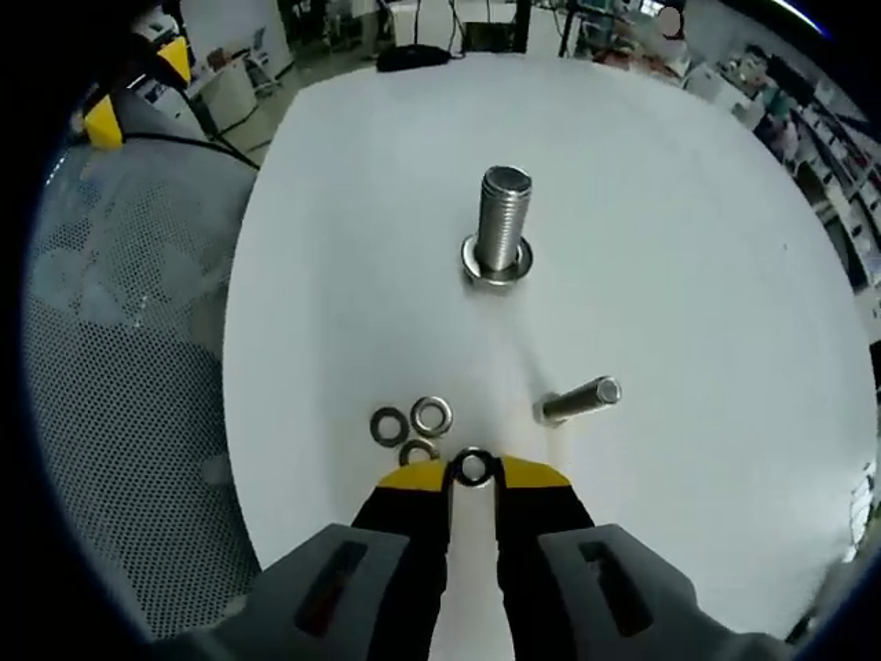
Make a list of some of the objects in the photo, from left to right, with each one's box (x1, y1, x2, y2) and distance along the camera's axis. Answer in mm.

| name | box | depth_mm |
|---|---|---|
| silver metal bolt | [461, 165, 533, 288] | 130 |
| silver metal bolt | [535, 376, 622, 426] | 77 |

